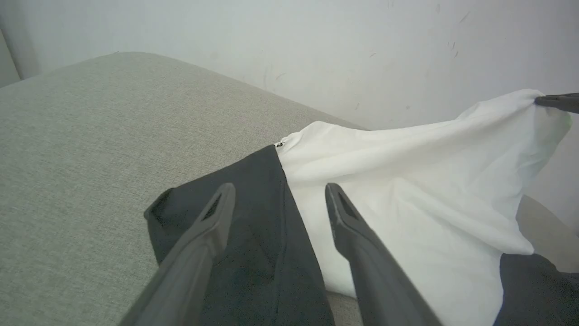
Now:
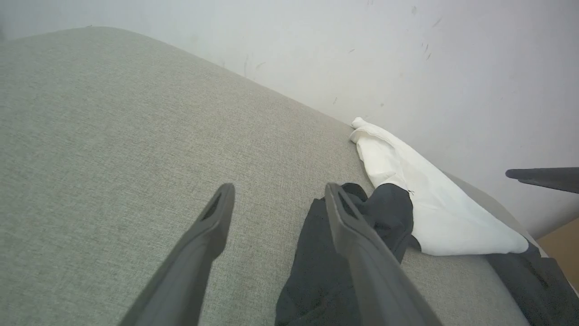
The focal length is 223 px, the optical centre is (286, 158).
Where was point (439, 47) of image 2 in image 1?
[467, 45]
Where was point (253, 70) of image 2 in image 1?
[273, 82]
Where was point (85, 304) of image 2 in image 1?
out of view
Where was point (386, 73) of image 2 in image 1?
[410, 75]
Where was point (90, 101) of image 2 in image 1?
[122, 130]
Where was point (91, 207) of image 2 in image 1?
[129, 241]
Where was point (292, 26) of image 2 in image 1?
[310, 36]
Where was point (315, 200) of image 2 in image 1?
hidden
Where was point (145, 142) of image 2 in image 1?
[177, 169]
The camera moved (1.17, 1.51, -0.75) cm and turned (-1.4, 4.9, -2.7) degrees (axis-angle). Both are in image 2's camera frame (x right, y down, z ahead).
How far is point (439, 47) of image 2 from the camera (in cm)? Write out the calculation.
In image 1: (467, 45)
Lens distortion: too large to triangulate
Depth: about 51.6 cm
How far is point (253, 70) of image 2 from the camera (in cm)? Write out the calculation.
In image 1: (273, 82)
Lens distortion: small
Corrected for the turn = (273, 82) rotated by (1.4, -4.9, 2.7) degrees = (257, 74)
Shift in x = 257 - 253 = 4 px, too small to triangulate
Depth: about 59.4 cm
